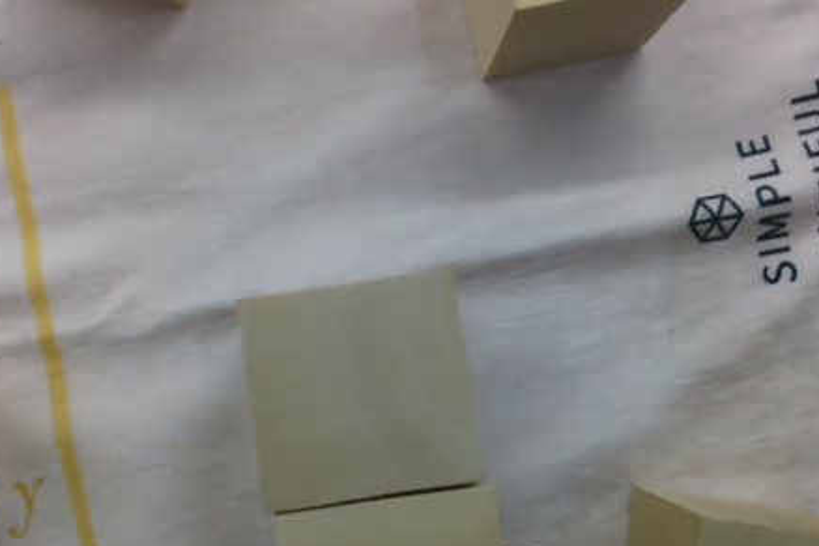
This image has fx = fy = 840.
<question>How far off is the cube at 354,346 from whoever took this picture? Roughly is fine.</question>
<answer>roughly 0.23 metres</answer>
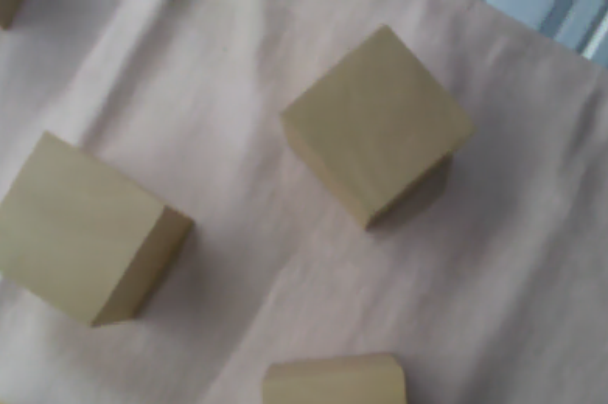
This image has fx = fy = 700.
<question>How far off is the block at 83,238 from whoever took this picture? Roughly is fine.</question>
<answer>roughly 0.29 metres</answer>
